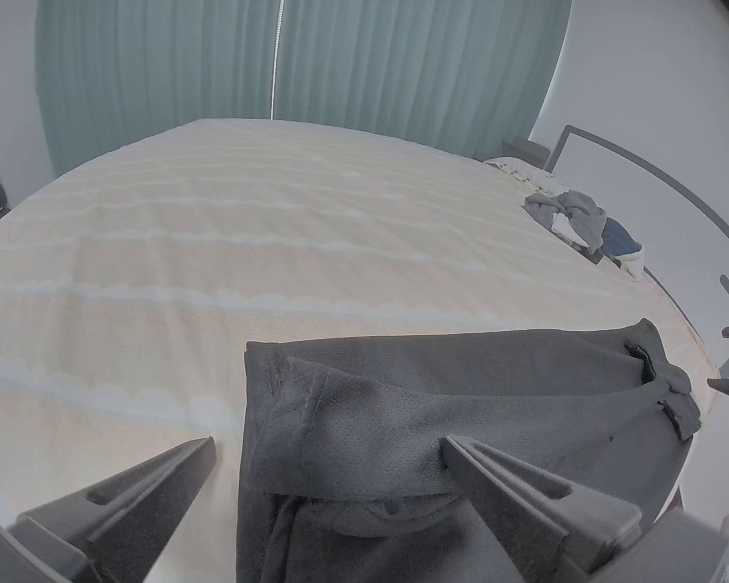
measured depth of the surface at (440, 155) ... 1007 mm
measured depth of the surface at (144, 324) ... 112 mm
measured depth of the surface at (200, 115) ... 1063 mm
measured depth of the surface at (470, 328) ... 184 mm
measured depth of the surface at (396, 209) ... 327 mm
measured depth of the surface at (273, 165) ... 371 mm
